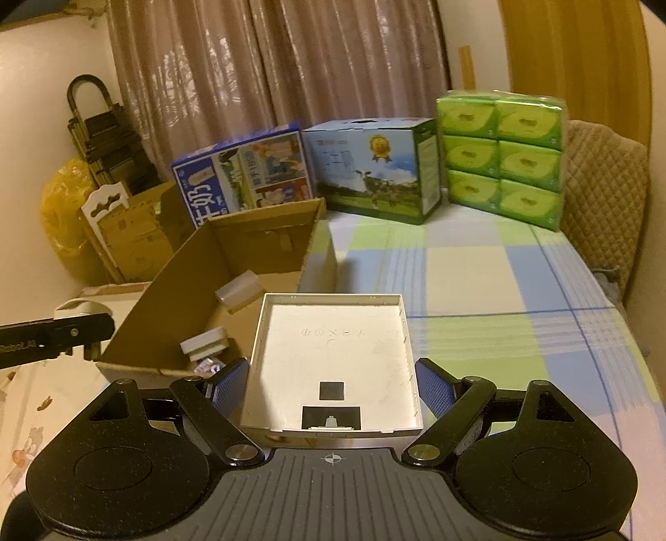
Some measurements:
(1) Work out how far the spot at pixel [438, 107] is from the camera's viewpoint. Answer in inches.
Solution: 21.2
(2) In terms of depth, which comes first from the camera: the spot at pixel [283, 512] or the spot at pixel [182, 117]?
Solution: spot at pixel [283, 512]
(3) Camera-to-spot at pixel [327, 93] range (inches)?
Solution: 53.3
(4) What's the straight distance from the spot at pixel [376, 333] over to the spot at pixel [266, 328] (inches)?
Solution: 2.2
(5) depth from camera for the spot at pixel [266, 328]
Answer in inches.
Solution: 6.3
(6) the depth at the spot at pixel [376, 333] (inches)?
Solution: 6.2
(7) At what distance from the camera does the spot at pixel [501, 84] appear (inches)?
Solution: 22.9
